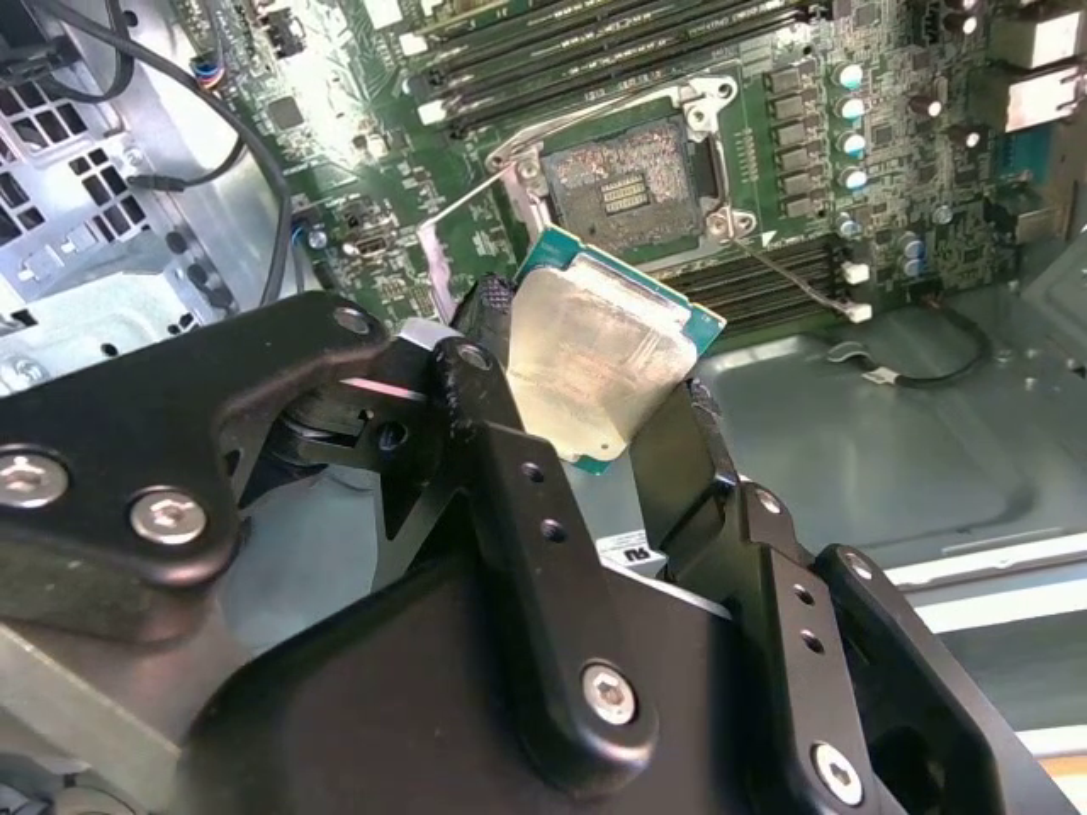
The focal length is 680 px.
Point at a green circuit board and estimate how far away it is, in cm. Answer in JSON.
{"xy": [333, 77], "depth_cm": 26.0}
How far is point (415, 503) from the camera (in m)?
0.10
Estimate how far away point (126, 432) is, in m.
0.07
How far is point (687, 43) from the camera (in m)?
0.25
